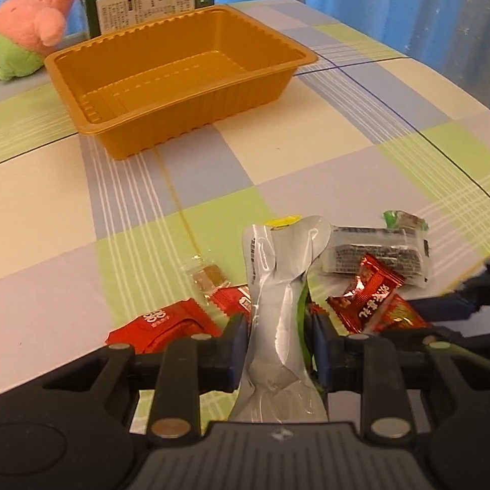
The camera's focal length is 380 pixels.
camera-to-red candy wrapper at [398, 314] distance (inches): 9.4
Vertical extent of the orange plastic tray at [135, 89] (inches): 2.6
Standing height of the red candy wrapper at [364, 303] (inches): 0.8
